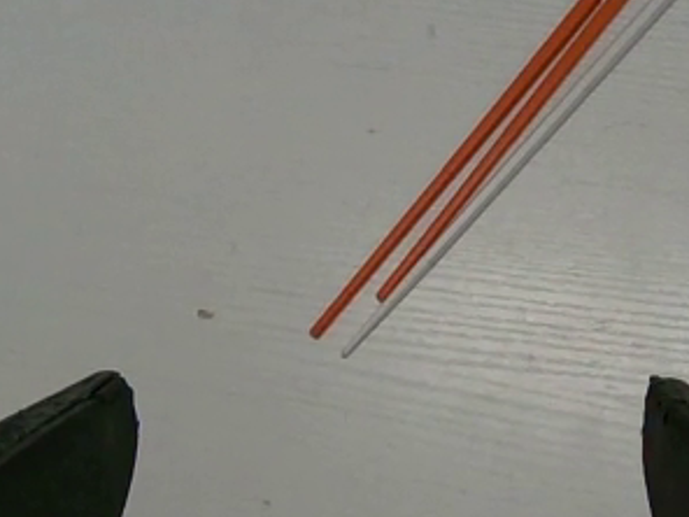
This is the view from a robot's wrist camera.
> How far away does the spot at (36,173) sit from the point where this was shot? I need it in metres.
0.407 m
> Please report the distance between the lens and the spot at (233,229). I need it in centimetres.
38.4 cm
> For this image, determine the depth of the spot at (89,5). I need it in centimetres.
42.6 cm
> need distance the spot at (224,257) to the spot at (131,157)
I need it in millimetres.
63 mm
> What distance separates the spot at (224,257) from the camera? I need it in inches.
15.0 in
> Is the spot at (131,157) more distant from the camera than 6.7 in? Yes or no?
yes
